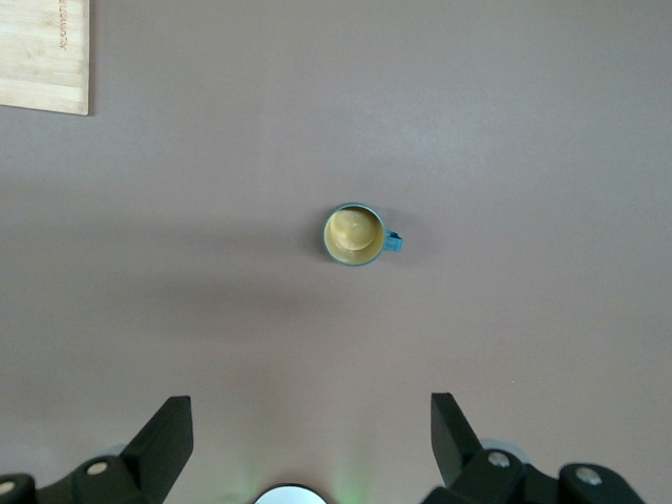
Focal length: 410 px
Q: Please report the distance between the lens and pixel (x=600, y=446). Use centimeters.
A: It's about 66.5 centimeters away.
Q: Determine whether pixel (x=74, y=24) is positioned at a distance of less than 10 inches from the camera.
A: No
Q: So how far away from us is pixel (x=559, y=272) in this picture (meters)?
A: It's roughly 0.615 meters from the lens.
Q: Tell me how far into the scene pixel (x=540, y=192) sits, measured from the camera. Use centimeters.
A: Looks like 59.4 centimeters.
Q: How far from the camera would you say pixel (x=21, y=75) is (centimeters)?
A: Roughly 57.7 centimeters from the viewpoint.
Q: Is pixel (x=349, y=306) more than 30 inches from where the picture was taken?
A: No
